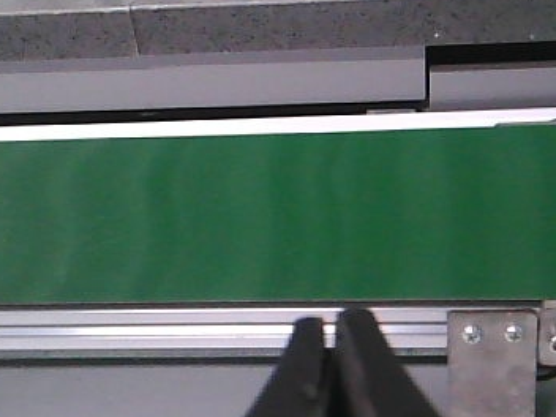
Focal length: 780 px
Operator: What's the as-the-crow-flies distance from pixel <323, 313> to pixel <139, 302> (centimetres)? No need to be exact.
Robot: 7 centimetres.
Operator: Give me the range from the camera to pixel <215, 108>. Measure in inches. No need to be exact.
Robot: 25 inches.
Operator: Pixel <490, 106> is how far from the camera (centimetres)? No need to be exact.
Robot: 61 centimetres.
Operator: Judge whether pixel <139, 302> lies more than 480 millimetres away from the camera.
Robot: No.
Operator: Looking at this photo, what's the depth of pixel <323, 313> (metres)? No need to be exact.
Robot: 0.30 metres.
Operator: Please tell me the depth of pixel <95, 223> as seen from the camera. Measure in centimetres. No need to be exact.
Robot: 37 centimetres.
